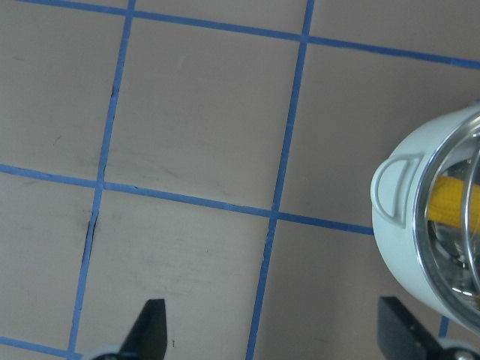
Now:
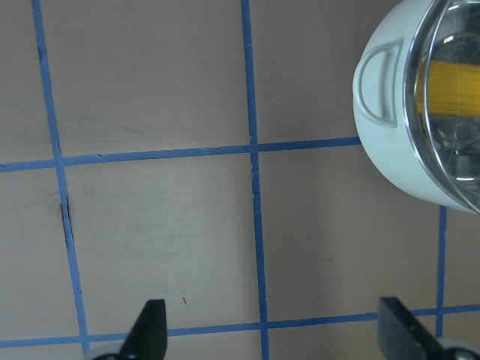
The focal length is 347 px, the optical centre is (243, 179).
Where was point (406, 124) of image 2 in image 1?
[413, 228]
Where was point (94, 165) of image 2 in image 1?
[128, 195]
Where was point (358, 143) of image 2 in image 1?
[371, 234]
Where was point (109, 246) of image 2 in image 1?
[119, 271]
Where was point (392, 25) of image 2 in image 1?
[419, 139]
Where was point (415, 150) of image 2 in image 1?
[417, 253]
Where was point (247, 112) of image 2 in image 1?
[275, 181]
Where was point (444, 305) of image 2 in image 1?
out of view
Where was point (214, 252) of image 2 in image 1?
[213, 303]
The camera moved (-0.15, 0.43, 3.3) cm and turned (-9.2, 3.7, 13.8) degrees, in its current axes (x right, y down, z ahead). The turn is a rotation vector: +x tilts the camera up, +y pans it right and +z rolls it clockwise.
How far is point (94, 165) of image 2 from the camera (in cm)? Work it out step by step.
Match in image 1: (128, 195)
Lens distortion: small
With the camera's turn undone = (128, 195) rotated by (9.2, -3.7, -13.8) degrees = (103, 170)
Parallax in x = 103 − 94 = 9 px, too small to triangulate
Depth by eye ≈ 42.5 cm
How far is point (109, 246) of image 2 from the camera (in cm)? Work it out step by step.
Match in image 1: (119, 271)
Lens distortion: small
With the camera's turn undone = (119, 271) rotated by (9.2, -3.7, -13.8) degrees = (117, 244)
Parallax in x = 117 − 109 = 8 px, too small to triangulate
Depth by eye ≈ 44.2 cm
